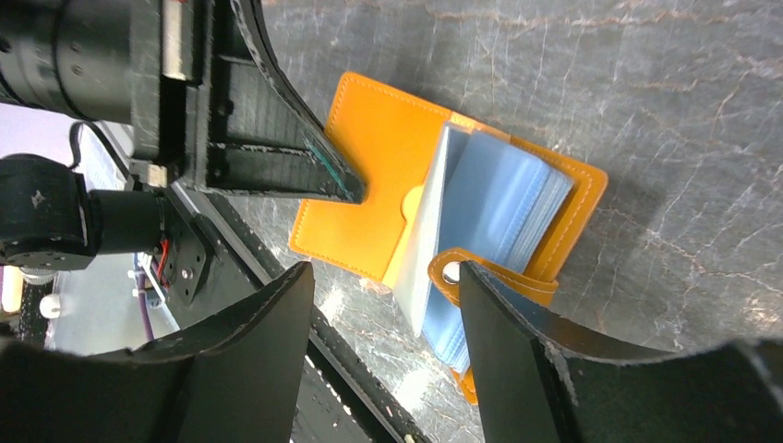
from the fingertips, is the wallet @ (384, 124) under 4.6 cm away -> No
